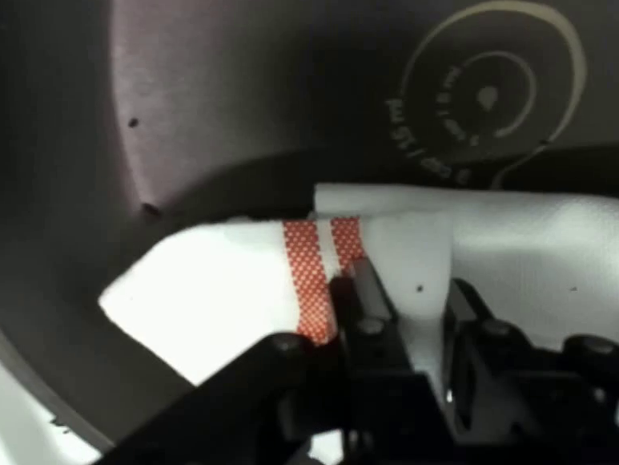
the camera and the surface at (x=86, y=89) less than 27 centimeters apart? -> yep
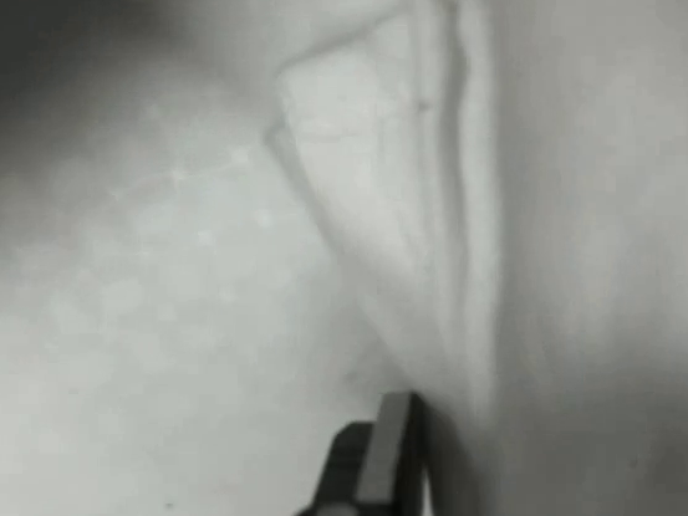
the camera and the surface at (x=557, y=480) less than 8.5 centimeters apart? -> nope
